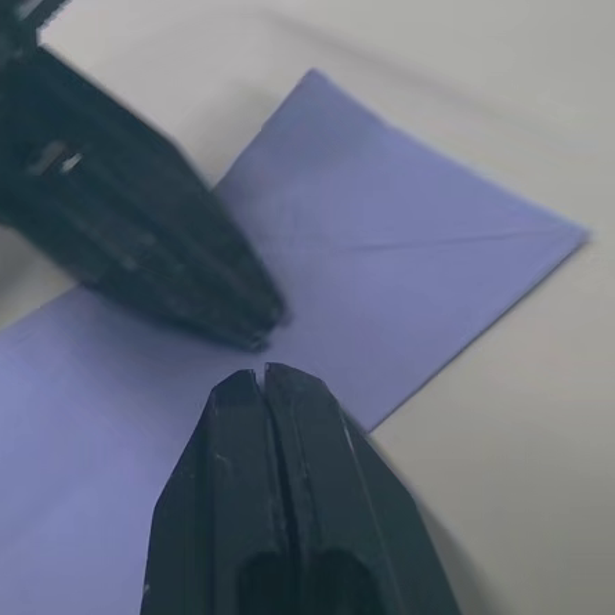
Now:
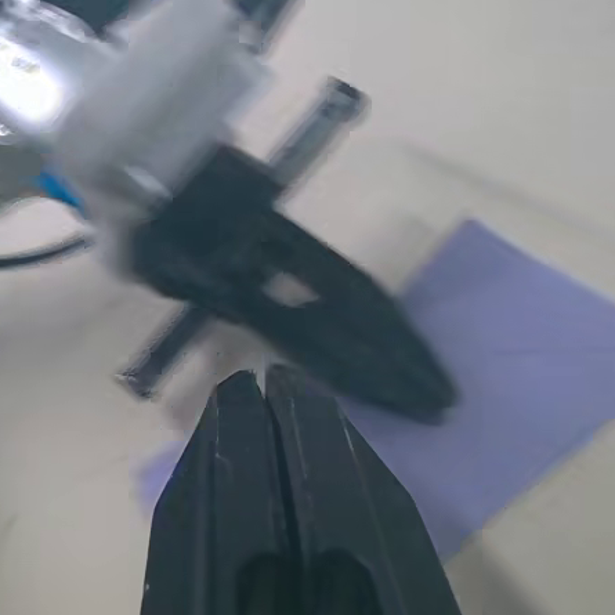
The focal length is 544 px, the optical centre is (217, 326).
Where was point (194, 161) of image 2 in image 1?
out of view
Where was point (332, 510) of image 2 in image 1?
on the gripper
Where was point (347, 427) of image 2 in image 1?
on the gripper
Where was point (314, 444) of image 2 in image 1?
on the gripper
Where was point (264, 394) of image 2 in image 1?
on the gripper
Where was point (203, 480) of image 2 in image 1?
on the gripper
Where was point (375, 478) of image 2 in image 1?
on the gripper
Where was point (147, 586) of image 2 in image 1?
on the gripper
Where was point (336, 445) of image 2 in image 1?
on the gripper
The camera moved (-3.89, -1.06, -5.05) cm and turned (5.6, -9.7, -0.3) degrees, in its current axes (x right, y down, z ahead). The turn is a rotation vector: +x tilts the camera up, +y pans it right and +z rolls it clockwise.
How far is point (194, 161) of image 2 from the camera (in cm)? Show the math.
In image 1: out of view, so can't triangulate
Estimated depth: about 13.6 cm
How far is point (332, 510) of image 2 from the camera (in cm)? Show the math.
In image 1: it moves with the camera, so can't triangulate
Estimated depth: about 6.1 cm
